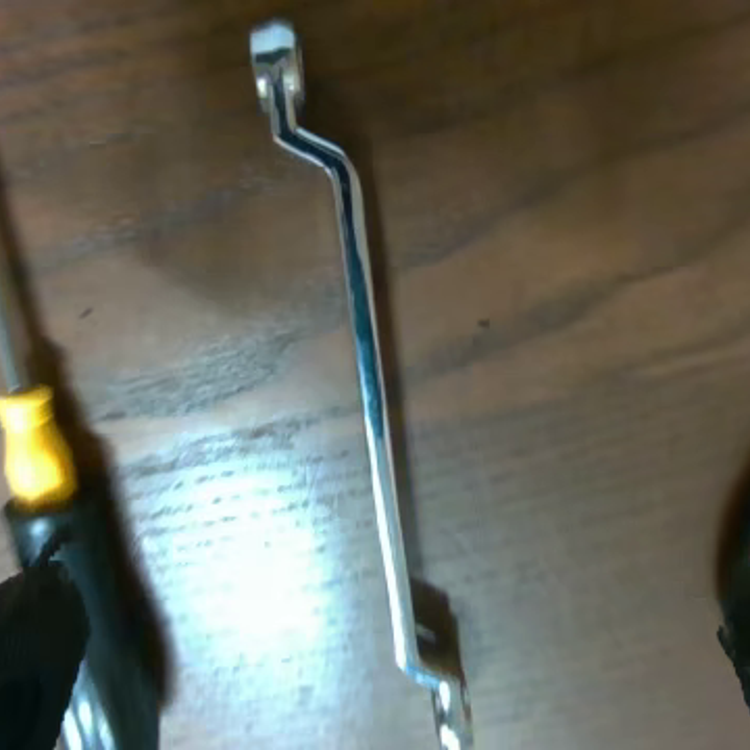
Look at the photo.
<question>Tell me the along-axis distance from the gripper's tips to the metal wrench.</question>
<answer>about 5.5 cm</answer>
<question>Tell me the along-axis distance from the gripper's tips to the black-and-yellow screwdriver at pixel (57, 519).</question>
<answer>about 4.0 cm</answer>
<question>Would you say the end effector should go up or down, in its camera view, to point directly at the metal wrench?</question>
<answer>up</answer>
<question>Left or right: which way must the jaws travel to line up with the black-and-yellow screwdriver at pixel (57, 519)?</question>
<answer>left</answer>
